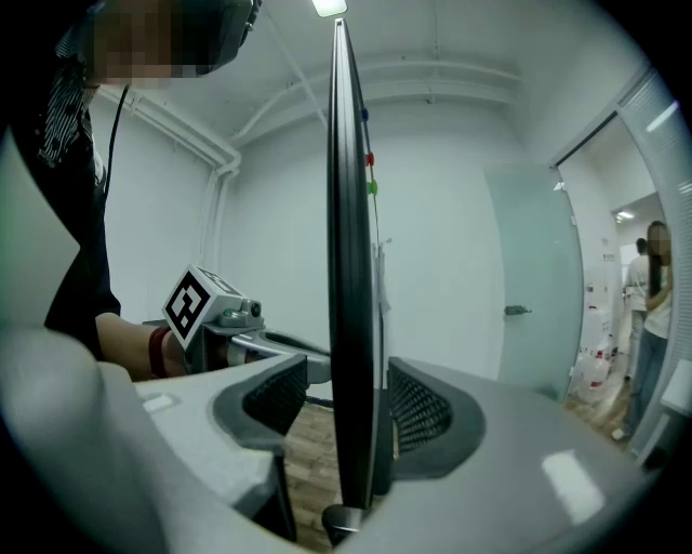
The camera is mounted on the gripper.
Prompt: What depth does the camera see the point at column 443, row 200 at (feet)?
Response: Approximately 4.1 ft.

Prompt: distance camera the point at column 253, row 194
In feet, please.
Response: About 5.9 ft.

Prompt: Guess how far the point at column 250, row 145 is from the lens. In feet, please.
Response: 6.2 ft from the camera.

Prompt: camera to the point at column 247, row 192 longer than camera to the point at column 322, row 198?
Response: Yes.

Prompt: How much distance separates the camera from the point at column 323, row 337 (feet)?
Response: Approximately 4.9 ft.

